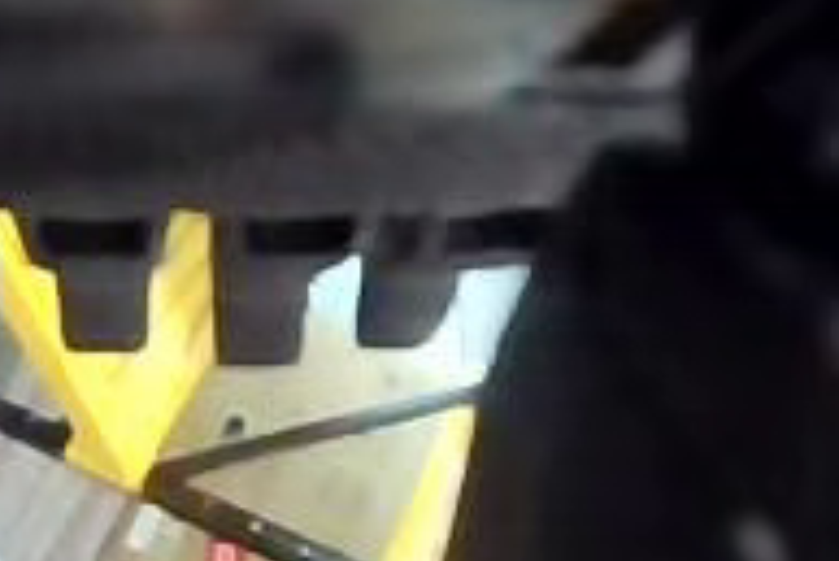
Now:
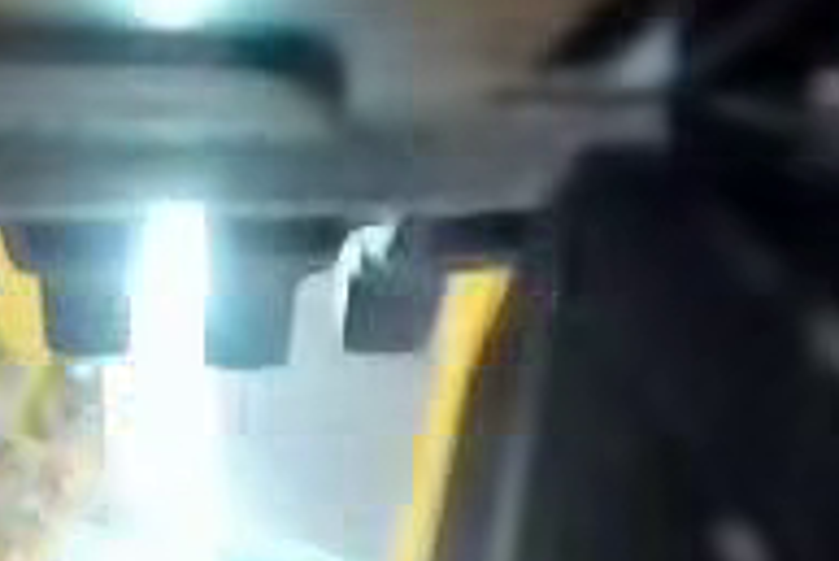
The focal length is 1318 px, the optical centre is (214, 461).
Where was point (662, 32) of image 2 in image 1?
on the gripper
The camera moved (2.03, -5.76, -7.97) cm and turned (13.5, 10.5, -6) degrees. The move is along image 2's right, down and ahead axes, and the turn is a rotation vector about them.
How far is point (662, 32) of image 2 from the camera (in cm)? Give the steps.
In image 1: it moves with the camera, so can't triangulate
Estimated depth ≈ 5.5 cm
